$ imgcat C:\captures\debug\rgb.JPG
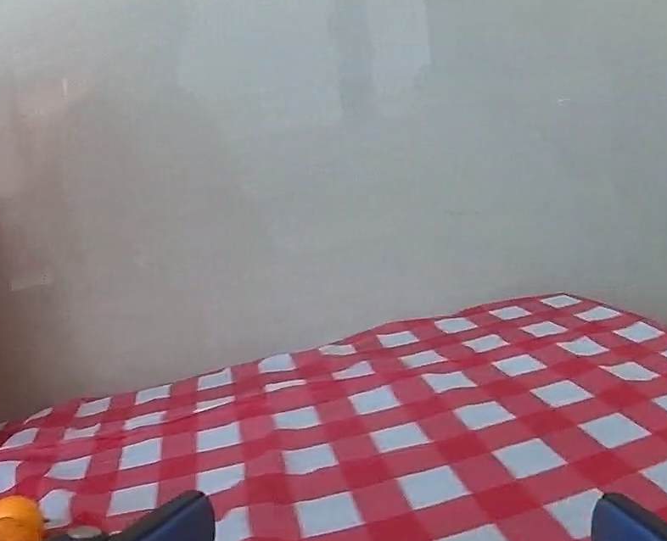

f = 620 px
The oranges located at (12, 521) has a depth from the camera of 11 inches.
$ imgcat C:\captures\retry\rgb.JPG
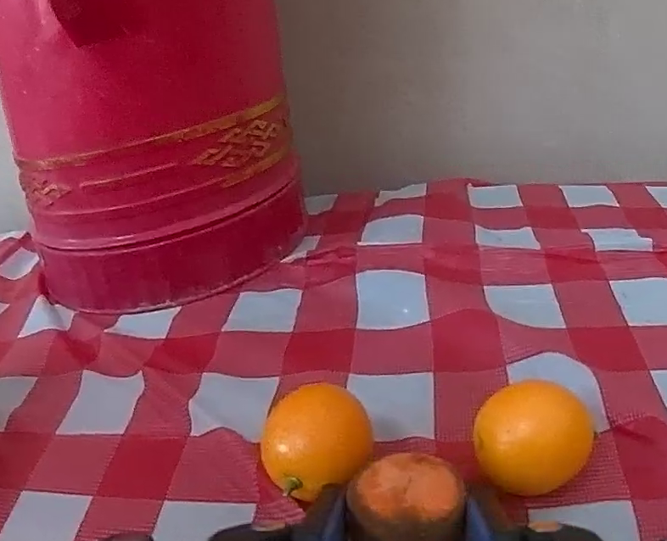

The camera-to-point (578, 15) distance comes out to 13 inches.
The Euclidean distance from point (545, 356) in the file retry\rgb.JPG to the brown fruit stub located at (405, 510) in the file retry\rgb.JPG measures 4 inches.
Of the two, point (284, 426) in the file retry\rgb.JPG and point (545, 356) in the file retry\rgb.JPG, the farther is point (545, 356) in the file retry\rgb.JPG.
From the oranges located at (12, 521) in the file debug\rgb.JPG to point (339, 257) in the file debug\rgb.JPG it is 15 inches.
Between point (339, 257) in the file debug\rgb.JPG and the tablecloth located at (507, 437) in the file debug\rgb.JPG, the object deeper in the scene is point (339, 257) in the file debug\rgb.JPG.
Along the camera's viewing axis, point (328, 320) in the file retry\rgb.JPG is 10 inches out.
